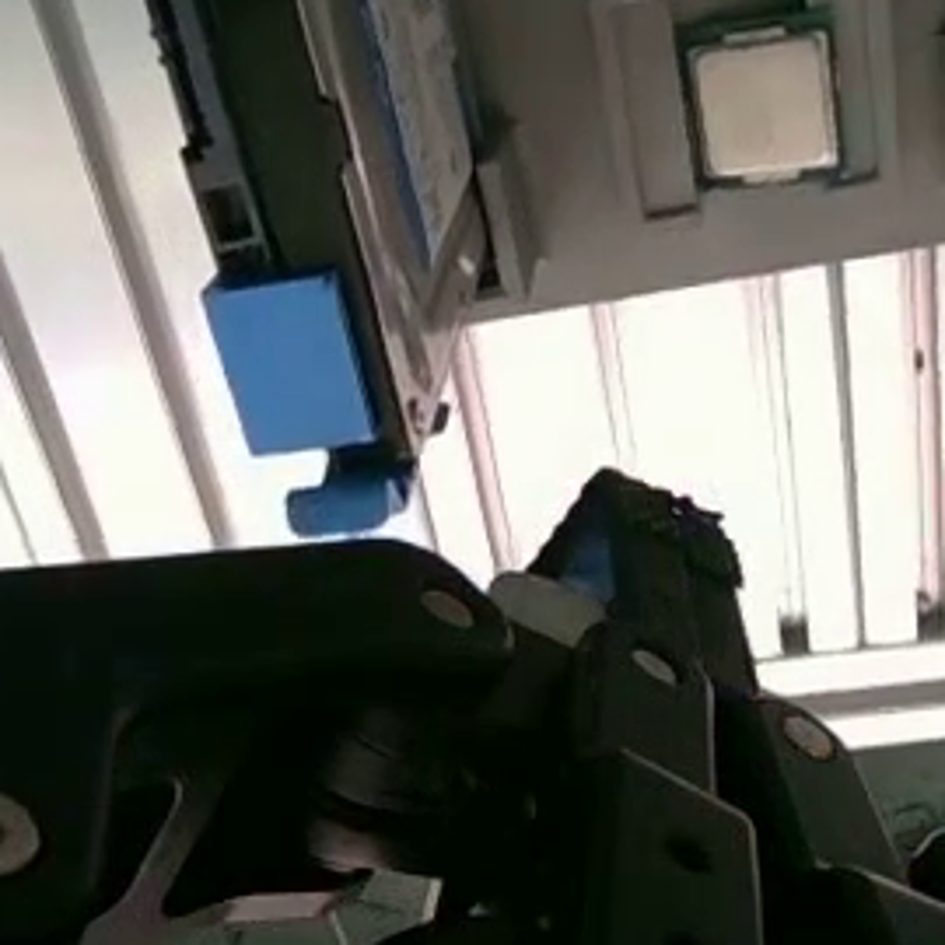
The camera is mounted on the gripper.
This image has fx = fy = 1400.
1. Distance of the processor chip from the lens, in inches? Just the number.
12.5
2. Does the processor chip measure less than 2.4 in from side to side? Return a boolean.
True
